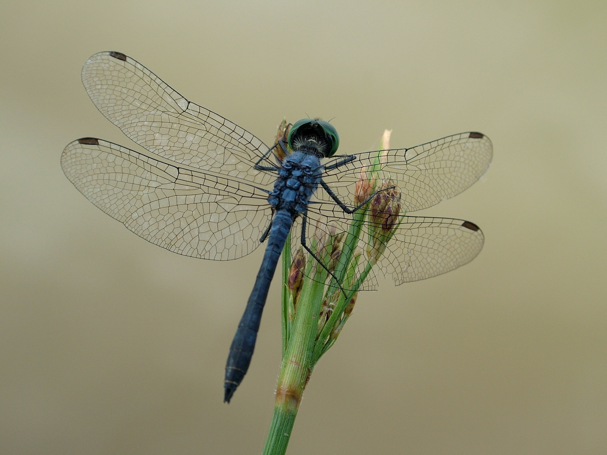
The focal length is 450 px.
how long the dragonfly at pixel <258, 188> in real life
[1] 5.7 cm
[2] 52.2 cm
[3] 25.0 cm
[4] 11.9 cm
1

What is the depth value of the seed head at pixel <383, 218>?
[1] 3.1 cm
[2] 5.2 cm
2

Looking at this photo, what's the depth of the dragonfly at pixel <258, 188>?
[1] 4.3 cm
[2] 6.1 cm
2

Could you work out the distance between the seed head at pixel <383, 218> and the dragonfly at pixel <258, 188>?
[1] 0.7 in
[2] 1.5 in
1

